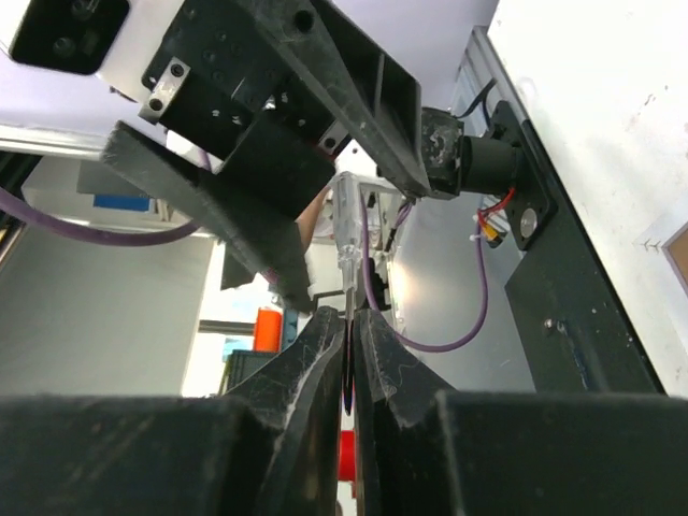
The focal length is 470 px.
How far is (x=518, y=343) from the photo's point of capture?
487mm

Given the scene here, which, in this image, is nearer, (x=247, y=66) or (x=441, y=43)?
(x=247, y=66)

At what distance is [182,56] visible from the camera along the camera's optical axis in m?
0.208

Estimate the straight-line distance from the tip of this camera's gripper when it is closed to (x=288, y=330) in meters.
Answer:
2.616

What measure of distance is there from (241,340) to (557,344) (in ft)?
8.624

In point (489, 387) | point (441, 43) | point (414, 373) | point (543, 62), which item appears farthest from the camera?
point (441, 43)

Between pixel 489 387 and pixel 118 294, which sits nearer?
pixel 489 387

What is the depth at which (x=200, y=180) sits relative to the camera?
0.714 ft

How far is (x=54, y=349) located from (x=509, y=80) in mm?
2848

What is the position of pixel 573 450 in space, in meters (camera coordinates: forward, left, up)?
(0.030, -0.015, -0.013)

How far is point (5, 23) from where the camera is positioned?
0.181 meters

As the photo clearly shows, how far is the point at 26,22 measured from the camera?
0.180m

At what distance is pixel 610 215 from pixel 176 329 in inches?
108.88

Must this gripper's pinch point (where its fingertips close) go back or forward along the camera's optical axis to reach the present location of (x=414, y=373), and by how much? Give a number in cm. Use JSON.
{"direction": "back", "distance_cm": 6.1}

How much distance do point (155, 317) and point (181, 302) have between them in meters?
0.171

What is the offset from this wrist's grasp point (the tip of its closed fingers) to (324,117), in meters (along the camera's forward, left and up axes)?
(0.086, 0.011, 0.089)

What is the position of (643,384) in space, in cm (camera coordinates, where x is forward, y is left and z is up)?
(31.3, -20.7, -8.7)

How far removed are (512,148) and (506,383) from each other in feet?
0.845

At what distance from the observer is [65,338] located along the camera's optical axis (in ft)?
8.786

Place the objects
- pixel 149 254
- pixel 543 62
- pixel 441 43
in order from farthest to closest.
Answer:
pixel 149 254
pixel 441 43
pixel 543 62

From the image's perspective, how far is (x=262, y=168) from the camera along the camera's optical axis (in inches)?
9.27

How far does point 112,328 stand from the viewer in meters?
2.750

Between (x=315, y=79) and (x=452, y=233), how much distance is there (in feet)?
1.902

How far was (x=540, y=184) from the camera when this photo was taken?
0.460 metres

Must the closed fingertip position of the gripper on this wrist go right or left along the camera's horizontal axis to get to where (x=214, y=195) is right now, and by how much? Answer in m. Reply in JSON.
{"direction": "left", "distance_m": 0.061}

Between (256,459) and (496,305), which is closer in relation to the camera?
(256,459)

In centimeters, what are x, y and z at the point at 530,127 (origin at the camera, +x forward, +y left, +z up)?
(51.1, -20.8, 14.5)
